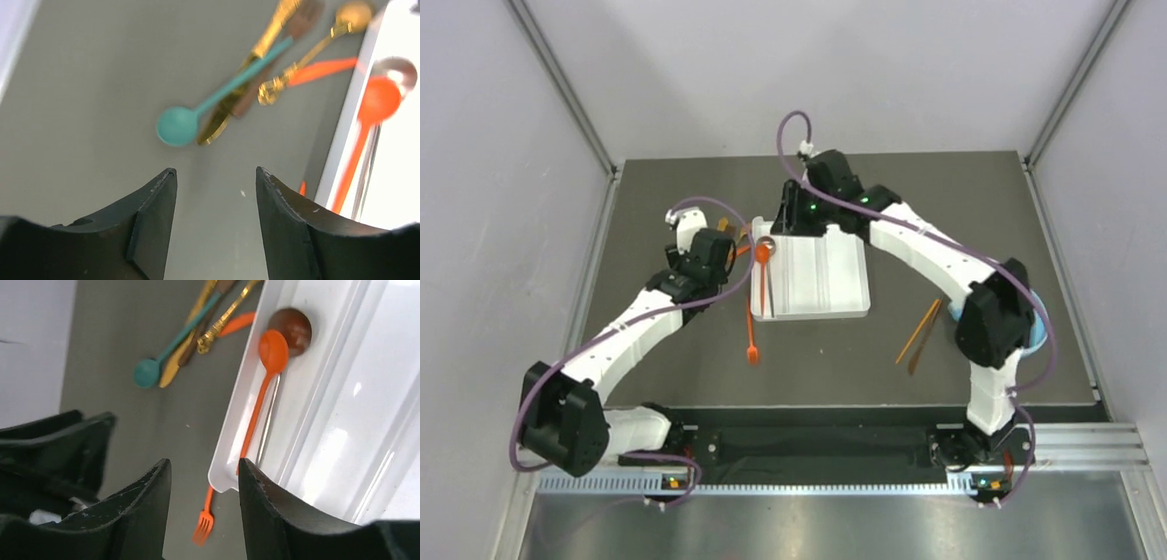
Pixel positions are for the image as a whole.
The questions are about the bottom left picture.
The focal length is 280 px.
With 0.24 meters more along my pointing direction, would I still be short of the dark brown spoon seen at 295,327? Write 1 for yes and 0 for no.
0

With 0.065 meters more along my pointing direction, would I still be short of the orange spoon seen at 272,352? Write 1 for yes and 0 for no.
1

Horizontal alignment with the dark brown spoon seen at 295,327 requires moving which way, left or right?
right

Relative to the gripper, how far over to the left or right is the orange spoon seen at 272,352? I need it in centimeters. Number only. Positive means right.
7

